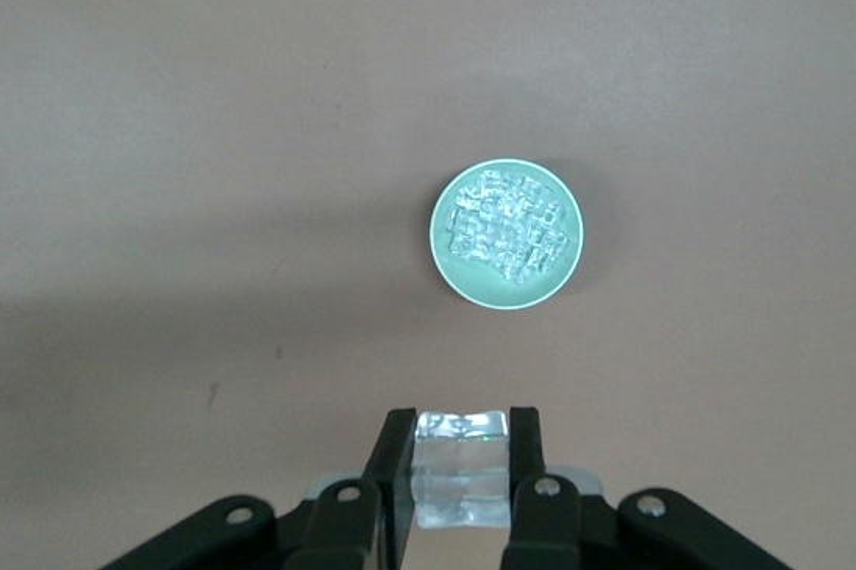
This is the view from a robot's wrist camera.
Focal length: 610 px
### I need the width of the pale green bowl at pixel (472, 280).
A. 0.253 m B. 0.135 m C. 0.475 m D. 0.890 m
B

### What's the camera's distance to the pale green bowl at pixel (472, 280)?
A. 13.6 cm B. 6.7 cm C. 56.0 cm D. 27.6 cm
C

